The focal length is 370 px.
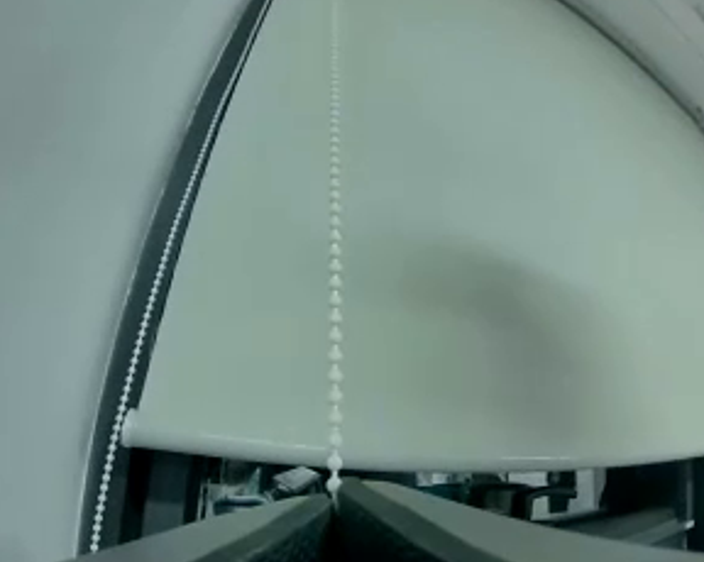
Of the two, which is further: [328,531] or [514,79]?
[514,79]

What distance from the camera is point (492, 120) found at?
0.43 metres

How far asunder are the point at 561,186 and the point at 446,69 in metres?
0.21

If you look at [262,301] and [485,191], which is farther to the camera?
[485,191]

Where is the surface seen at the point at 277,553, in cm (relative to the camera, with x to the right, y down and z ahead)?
(-1.5, 5.8, 6.5)

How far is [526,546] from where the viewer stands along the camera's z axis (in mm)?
60

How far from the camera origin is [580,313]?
36.2 centimetres

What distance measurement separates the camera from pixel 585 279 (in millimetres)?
387

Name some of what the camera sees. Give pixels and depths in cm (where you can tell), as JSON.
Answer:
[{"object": "blind", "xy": [519, 252], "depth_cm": 35.5}, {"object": "chain", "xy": [336, 182]}]

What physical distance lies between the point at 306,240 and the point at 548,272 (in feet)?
0.84

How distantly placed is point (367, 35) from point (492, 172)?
0.22 meters

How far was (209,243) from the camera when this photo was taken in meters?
0.24

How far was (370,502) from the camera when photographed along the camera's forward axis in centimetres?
8.7

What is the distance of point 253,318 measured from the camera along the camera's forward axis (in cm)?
22.8

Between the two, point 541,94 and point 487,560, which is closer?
point 487,560

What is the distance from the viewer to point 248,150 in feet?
0.91

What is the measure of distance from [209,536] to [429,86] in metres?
0.46

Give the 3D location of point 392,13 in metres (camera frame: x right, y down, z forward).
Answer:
(0.060, -0.372, 0.459)
